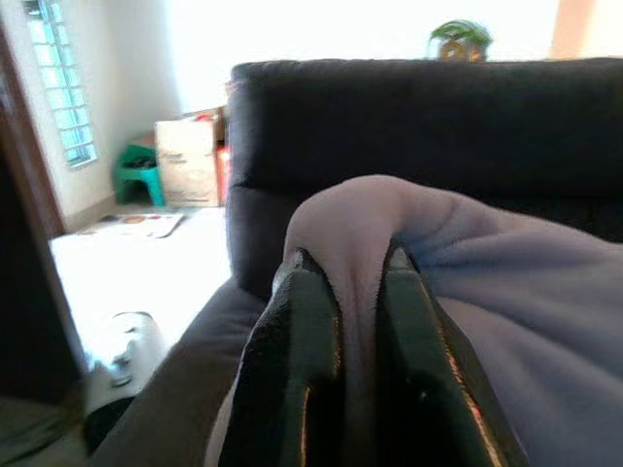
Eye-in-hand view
Work out how far point <179, 352> is from point <477, 206>. I need it in cm.

50.2 centimeters.

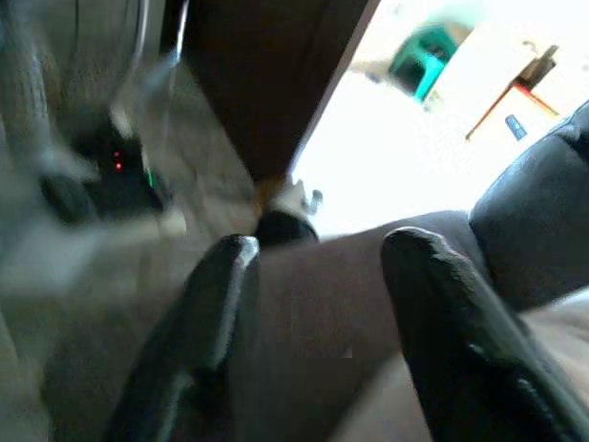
Work out how far point <430, 258> is from point <201, 211>. I need it in cm.

114.0 centimeters.

